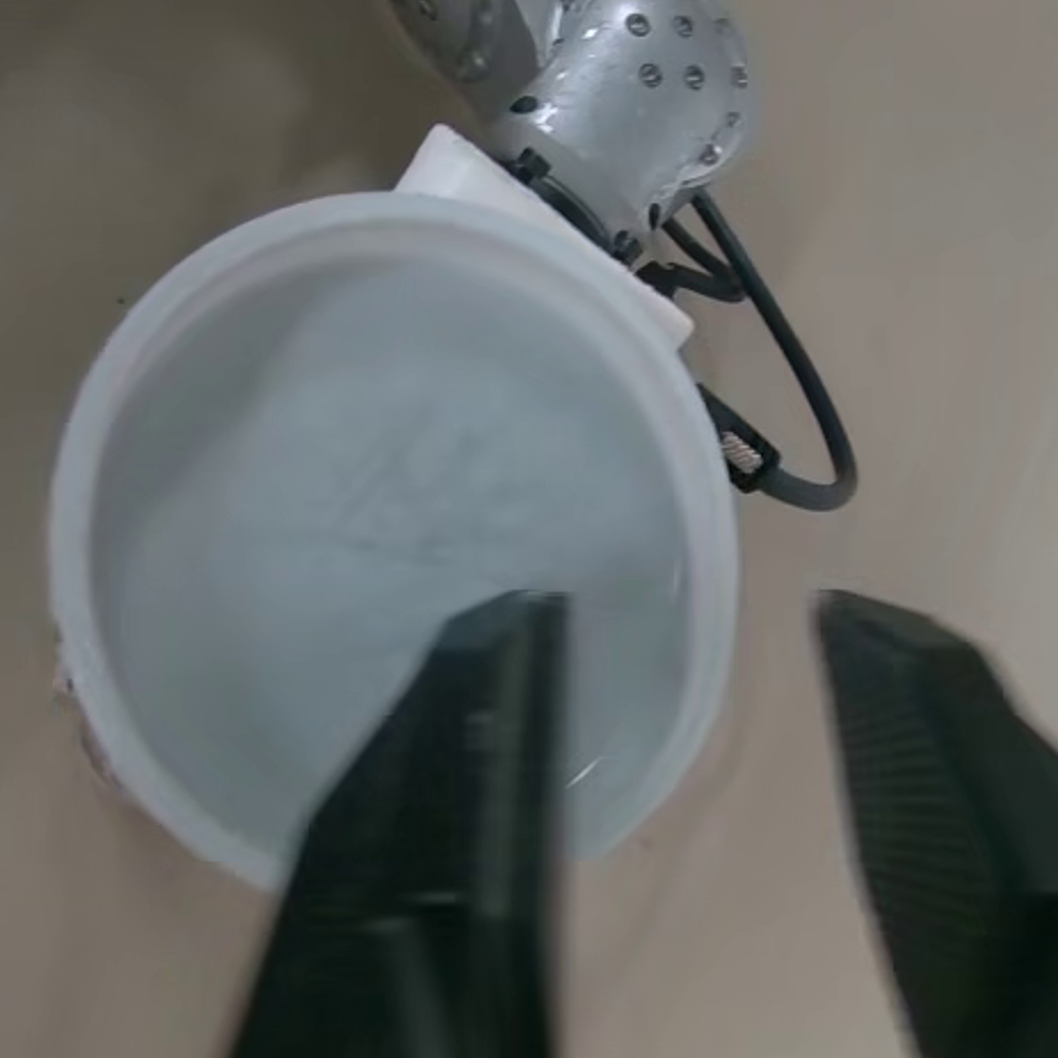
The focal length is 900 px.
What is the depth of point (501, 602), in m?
0.086
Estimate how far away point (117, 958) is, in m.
0.186
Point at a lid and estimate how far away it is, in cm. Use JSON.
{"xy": [385, 499], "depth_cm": 10.4}
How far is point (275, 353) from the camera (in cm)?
9.5
